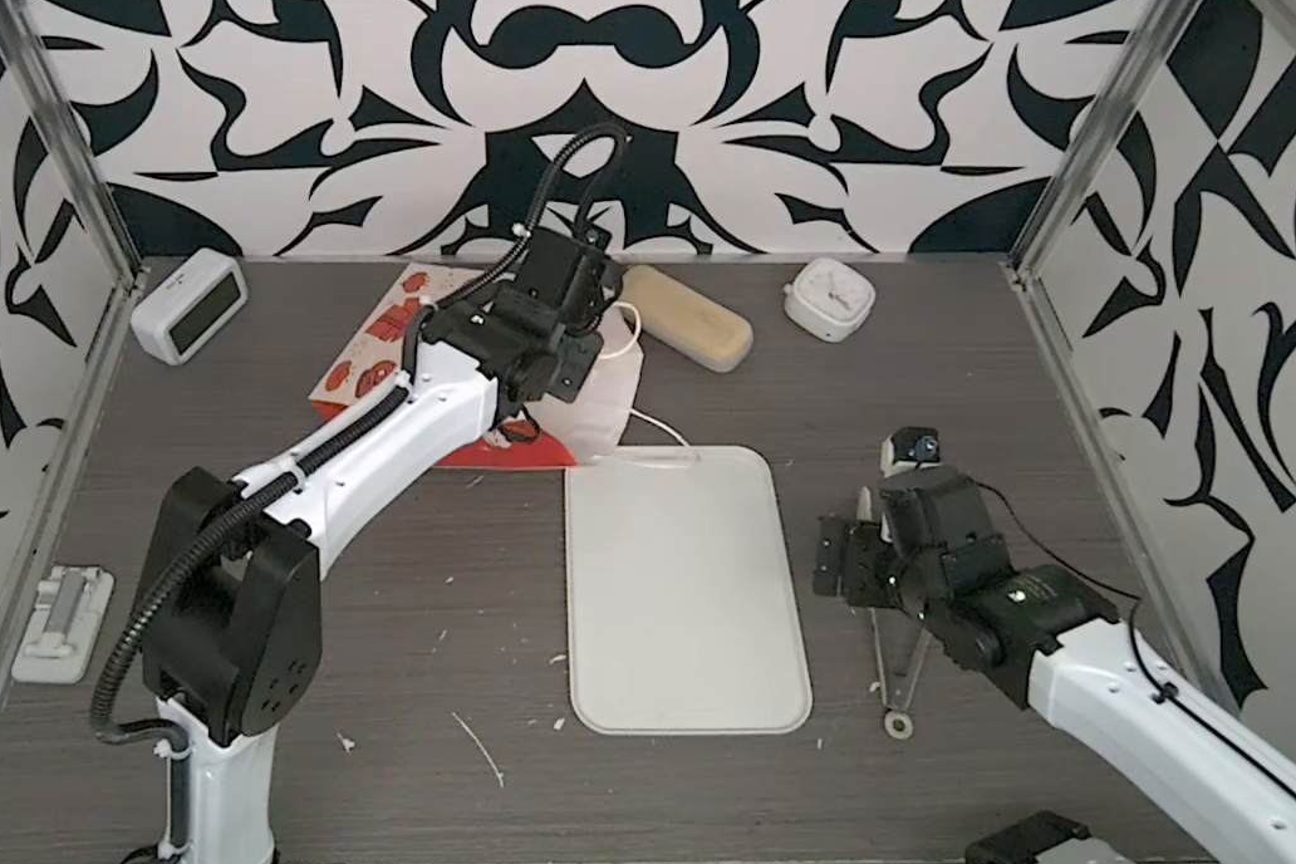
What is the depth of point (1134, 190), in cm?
106.4
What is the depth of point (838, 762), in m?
0.843
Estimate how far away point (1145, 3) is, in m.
0.998
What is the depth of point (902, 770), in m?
0.843
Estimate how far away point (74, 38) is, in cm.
104.3
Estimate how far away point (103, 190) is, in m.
1.178
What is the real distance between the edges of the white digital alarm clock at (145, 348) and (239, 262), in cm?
14.9
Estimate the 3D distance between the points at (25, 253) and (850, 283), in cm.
95.9
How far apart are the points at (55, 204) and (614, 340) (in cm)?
72.4
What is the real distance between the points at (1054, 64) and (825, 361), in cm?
41.0
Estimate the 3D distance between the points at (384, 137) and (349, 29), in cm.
14.0
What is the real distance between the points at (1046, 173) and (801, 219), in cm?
29.2
